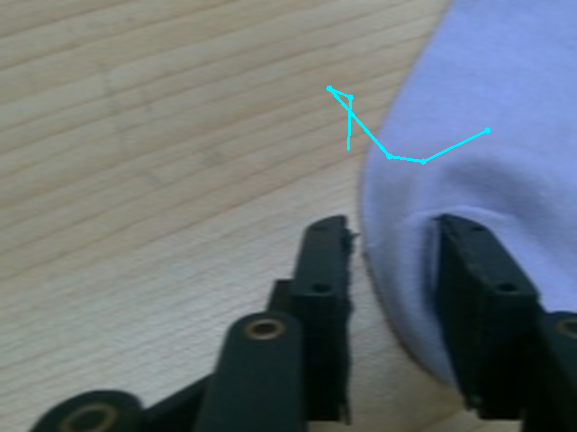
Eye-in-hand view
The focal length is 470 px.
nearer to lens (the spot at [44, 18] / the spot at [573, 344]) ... the spot at [573, 344]
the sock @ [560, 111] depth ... 12.2cm
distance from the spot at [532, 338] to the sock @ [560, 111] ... 8.4cm
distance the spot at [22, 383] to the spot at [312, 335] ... 7.5cm
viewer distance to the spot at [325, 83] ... 13.5cm
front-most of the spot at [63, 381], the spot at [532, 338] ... the spot at [532, 338]
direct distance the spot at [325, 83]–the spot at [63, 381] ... 9.9cm
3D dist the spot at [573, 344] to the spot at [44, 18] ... 16.0cm
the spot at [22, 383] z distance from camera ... 10.9cm
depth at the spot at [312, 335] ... 7.2cm
